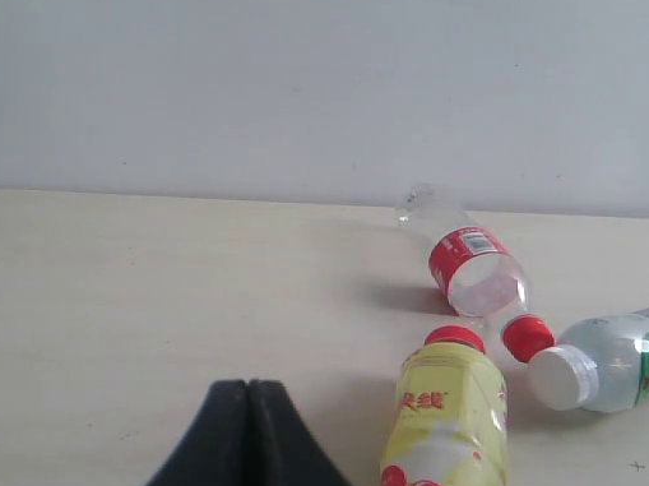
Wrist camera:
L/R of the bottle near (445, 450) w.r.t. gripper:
Right
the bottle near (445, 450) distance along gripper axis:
15.8 centimeters
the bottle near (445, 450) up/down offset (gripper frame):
12.5 centimeters down
